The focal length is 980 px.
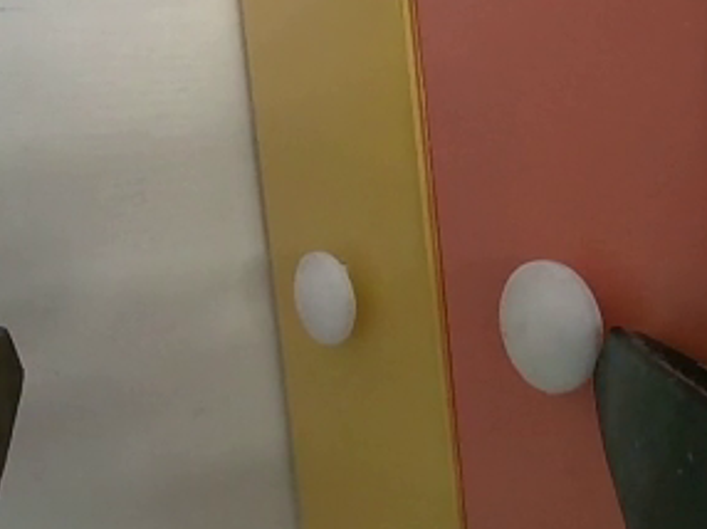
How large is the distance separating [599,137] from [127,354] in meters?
0.13

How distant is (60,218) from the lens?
225 millimetres

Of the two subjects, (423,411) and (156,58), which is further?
(156,58)

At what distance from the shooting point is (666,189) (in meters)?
0.14

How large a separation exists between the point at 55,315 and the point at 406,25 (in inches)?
4.20

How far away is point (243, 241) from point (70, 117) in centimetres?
5.4

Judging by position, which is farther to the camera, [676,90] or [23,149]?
[23,149]

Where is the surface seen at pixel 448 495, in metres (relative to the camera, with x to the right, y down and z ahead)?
(0.019, 0.046, 0.198)

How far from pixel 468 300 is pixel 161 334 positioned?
9.0 cm

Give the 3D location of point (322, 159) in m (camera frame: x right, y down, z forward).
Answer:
(-0.007, -0.024, 0.219)

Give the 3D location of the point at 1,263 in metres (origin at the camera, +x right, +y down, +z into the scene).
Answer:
(-0.081, 0.000, 0.219)

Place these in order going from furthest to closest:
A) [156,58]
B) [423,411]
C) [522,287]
[156,58] → [423,411] → [522,287]

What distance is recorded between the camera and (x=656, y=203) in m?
0.14

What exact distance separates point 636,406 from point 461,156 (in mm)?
63

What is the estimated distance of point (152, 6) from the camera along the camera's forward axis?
0.23m

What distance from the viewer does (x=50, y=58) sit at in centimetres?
22.2

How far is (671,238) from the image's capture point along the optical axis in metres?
0.14

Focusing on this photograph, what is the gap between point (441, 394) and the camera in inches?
7.67

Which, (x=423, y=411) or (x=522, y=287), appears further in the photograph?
(x=423, y=411)

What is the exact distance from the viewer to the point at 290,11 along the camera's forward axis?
221 mm

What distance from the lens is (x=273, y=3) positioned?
0.23 meters

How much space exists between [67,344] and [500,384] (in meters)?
0.11

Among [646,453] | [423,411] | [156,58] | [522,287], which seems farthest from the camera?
[156,58]
